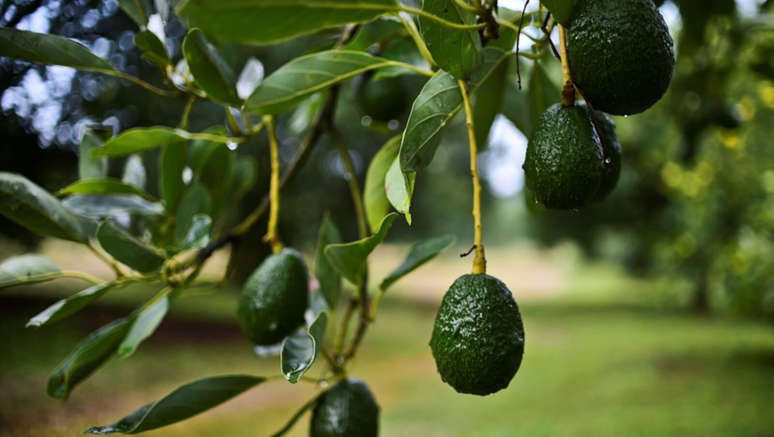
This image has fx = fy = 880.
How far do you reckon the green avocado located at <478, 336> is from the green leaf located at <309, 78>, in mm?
270mm
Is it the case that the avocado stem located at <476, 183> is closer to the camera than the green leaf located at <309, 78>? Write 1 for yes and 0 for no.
1
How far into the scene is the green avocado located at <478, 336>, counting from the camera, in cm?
65.7cm
